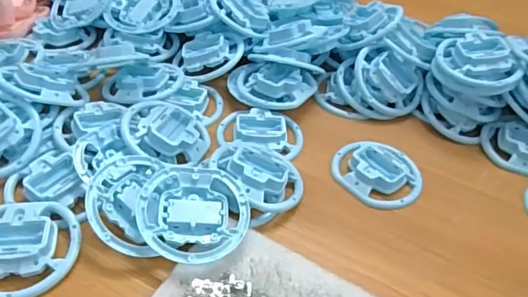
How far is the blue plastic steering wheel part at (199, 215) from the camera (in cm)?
47.9
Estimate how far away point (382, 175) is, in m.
0.566
